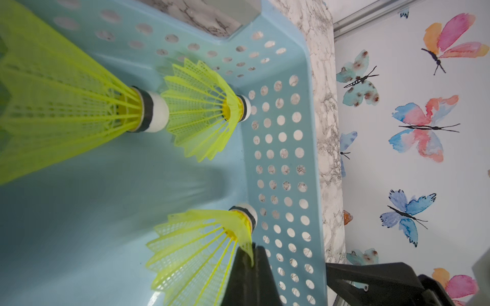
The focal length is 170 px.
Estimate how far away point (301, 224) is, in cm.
16.3
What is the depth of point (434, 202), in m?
0.430
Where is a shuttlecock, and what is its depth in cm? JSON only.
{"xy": [208, 111], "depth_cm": 15.3}
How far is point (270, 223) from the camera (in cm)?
18.6
